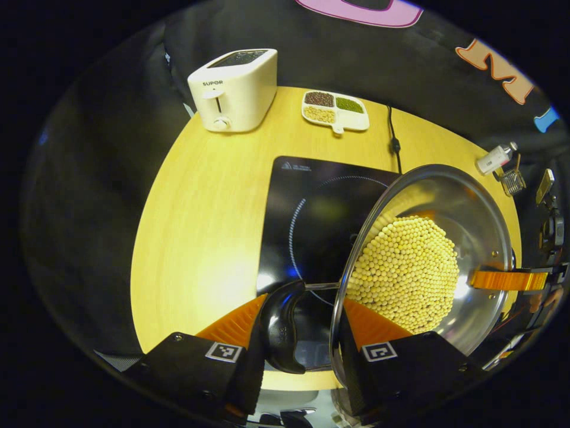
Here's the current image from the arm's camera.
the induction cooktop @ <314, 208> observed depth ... 25 cm.
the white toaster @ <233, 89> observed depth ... 23 cm.
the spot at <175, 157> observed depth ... 31 cm.
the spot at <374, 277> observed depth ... 18 cm.
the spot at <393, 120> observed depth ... 39 cm.
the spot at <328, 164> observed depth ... 28 cm.
